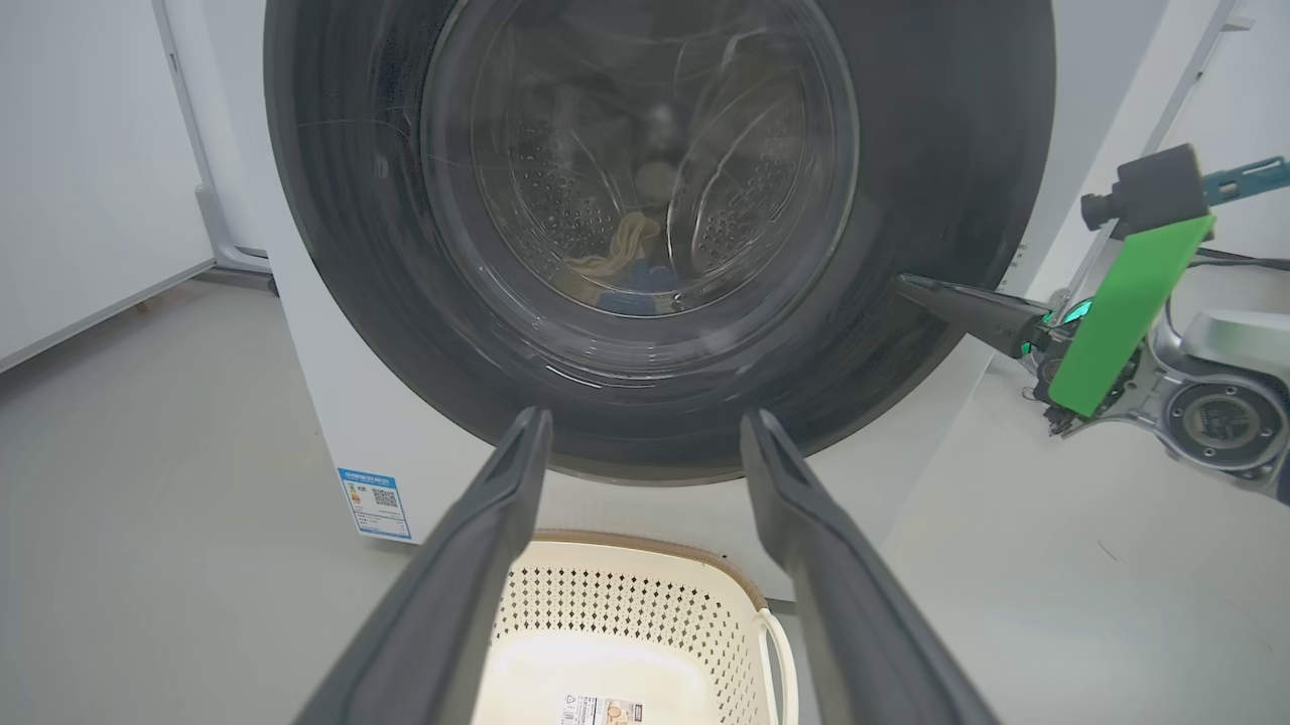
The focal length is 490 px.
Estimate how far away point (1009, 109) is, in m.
0.26
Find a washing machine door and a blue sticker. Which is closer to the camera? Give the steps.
Washing machine door: pixel (354, 252), depth ≈ 35.4 cm
Blue sticker: pixel (375, 501), depth ≈ 55.9 cm
Depths: 35.4 < 55.9
Closer to the camera: washing machine door
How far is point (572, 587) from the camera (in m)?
0.52
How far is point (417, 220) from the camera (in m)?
0.37
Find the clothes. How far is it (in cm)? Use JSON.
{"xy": [616, 257], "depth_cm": 41.9}
